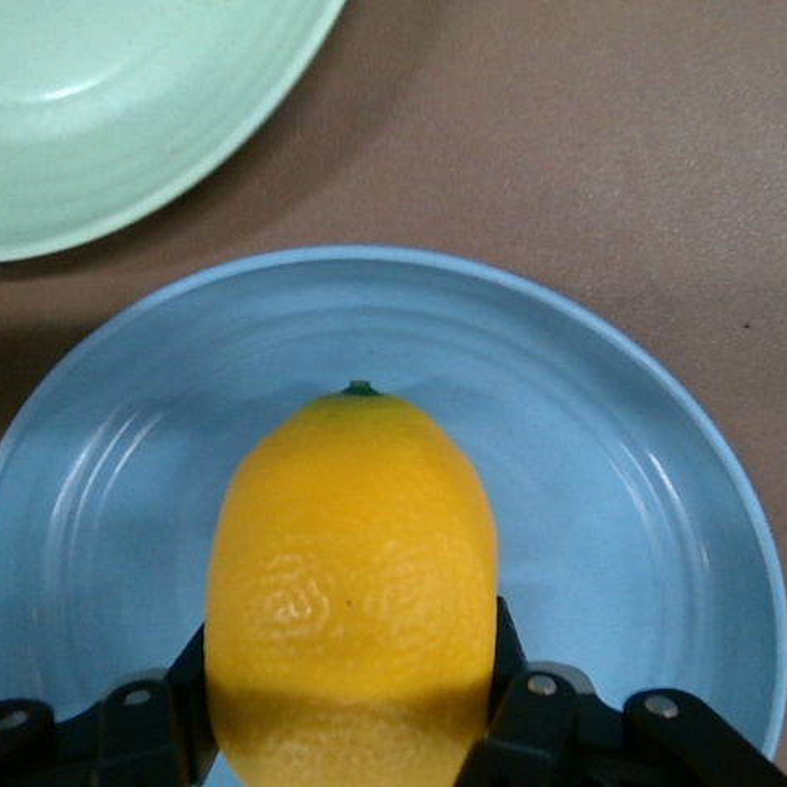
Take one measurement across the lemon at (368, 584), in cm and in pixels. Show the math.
True size ≈ 5.5 cm
Edges: (209, 584), (495, 584)
Size in the image = 495 - 209 = 286 px
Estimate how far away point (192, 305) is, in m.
0.154
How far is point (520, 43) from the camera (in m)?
0.146
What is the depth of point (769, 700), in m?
0.164
